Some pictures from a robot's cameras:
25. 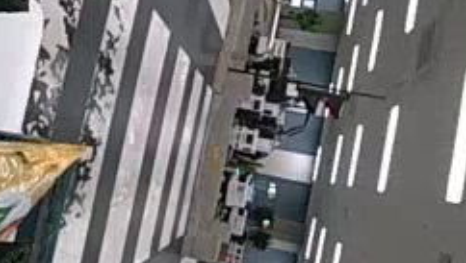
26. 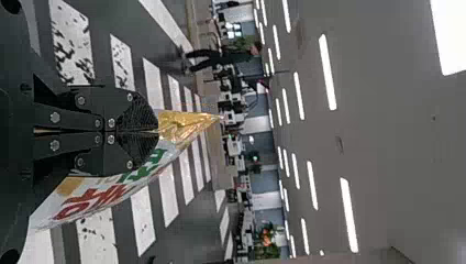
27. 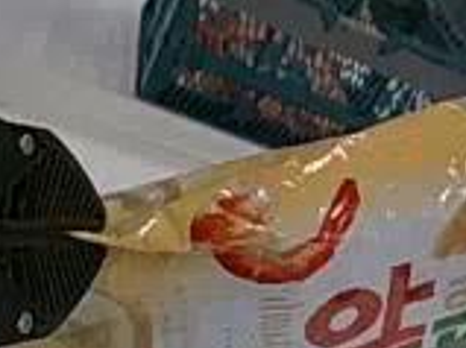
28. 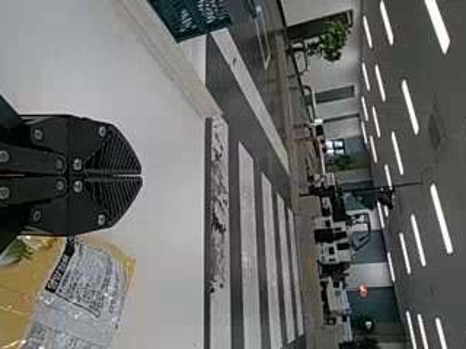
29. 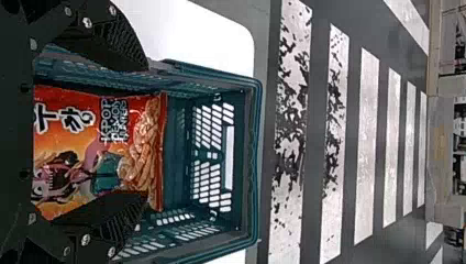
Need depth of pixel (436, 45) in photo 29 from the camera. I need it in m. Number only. 4.85
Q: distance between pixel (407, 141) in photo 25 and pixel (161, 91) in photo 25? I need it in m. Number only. 3.43
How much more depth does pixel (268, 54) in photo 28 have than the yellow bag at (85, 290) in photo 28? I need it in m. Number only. 6.45
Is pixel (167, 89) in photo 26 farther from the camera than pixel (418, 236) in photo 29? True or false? False
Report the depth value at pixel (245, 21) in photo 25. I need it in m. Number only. 7.88
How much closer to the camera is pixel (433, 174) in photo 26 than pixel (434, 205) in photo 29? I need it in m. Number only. 3.04
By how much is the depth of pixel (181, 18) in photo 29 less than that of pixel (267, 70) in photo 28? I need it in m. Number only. 5.72
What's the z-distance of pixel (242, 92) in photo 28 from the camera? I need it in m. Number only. 4.07
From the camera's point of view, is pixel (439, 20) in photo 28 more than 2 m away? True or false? True
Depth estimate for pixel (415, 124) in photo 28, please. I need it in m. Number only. 6.29
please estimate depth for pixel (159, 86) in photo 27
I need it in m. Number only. 0.57
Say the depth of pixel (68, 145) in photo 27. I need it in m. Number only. 0.52
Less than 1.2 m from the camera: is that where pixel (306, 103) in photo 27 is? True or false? True
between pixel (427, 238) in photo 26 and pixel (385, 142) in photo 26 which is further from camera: pixel (385, 142) in photo 26
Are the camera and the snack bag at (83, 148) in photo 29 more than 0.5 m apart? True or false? False
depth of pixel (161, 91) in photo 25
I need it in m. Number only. 3.78
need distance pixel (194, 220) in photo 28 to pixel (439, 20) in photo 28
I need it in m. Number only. 5.35
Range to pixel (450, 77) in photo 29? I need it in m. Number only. 4.81
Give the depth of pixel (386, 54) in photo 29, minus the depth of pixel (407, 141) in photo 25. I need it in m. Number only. -2.36
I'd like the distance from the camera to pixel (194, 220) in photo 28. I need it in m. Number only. 0.57
